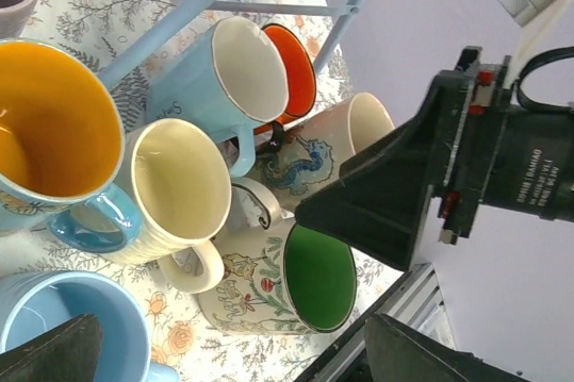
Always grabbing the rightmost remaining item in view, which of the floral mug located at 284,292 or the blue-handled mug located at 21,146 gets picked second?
the blue-handled mug
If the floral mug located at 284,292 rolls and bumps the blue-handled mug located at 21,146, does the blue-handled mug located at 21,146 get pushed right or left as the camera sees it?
left
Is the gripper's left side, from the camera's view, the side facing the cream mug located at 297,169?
no
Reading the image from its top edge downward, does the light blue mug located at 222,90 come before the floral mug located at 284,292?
yes
